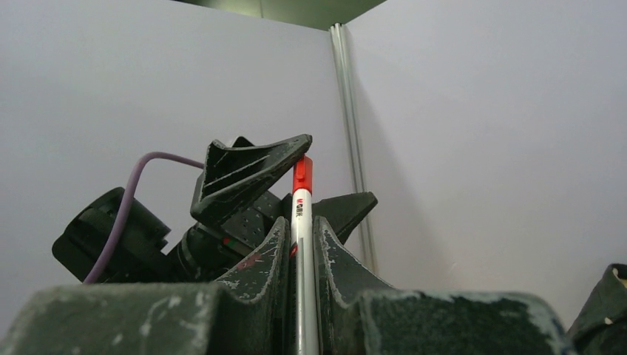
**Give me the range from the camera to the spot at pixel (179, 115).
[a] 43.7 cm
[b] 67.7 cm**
[b]

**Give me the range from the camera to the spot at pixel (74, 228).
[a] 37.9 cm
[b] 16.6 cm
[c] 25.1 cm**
[c]

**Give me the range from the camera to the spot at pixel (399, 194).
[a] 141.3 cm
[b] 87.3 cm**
[b]

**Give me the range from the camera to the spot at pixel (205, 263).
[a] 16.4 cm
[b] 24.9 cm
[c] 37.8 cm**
[b]

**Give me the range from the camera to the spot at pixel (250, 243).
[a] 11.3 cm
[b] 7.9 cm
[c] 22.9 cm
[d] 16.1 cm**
[c]

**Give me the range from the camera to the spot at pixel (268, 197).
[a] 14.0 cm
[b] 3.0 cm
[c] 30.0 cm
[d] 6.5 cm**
[c]

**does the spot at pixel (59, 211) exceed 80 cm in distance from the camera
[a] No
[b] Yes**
[a]

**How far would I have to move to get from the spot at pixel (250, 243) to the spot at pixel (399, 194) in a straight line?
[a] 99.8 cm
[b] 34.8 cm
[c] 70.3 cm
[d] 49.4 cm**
[c]

